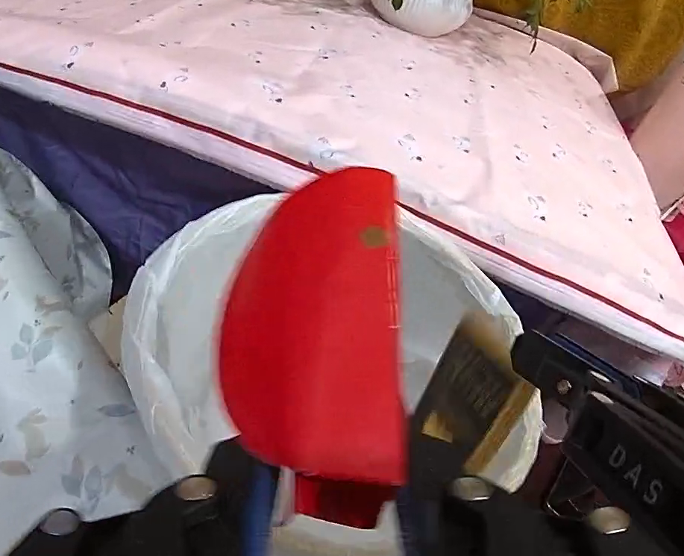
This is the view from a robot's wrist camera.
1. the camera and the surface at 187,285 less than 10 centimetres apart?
No.
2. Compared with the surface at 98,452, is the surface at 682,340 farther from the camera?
Yes.
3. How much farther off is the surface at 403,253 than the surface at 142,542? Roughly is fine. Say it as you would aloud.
Twenty-nine centimetres.
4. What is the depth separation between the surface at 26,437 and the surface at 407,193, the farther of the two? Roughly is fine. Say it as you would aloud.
Sixteen centimetres.
